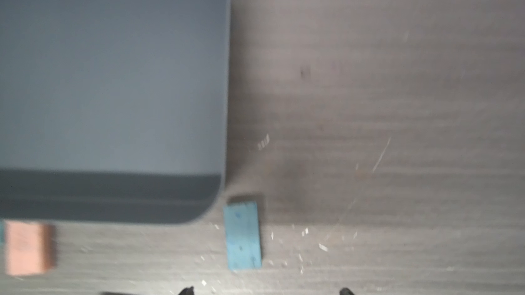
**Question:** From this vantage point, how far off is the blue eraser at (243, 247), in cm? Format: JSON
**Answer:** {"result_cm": 16.1}

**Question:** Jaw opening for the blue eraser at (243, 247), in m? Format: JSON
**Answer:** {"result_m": 0.026}

